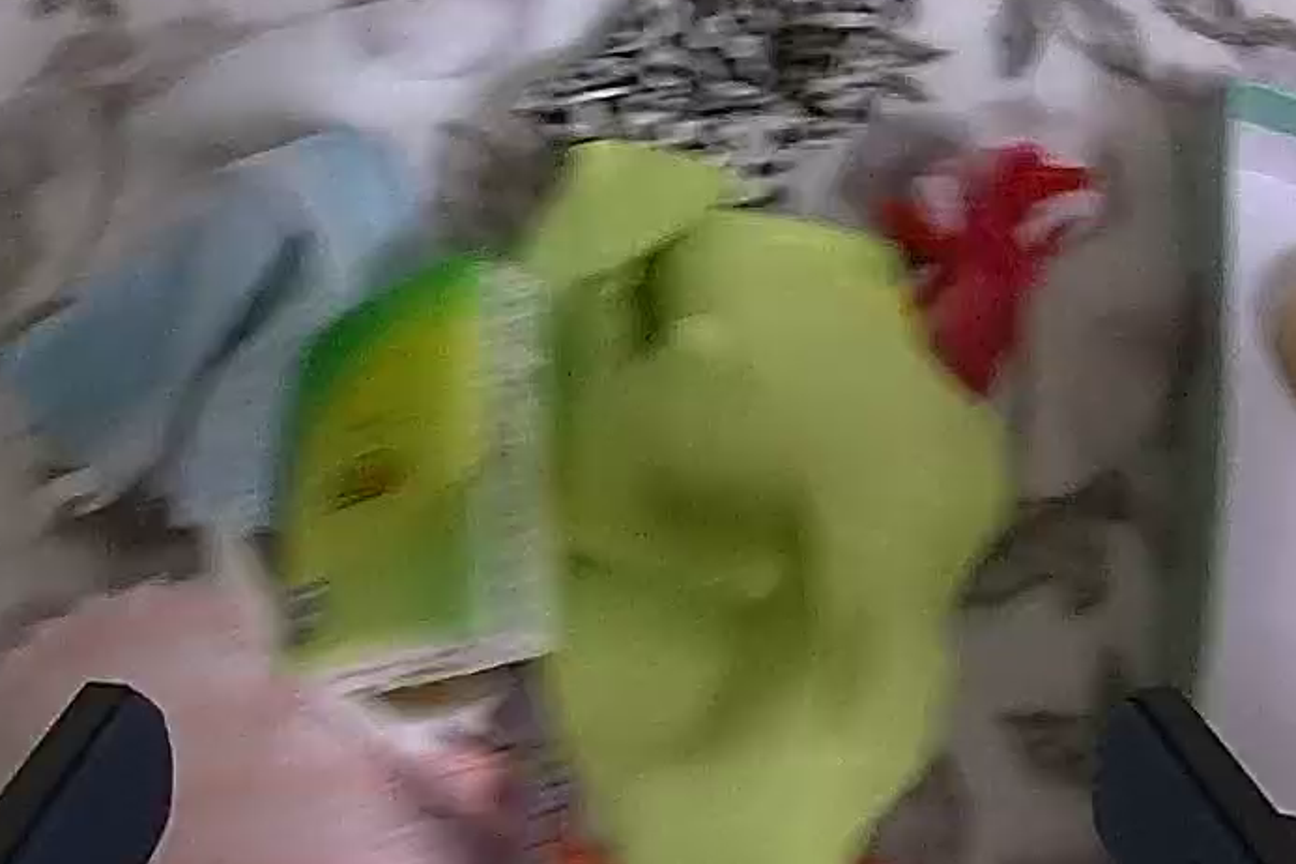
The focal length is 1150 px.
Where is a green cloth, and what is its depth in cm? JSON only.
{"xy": [778, 487], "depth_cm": 16.8}
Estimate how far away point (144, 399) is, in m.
0.213
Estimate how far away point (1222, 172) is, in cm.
22.5
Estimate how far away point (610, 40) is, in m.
0.251
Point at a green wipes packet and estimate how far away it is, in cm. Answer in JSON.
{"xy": [416, 554], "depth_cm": 17.1}
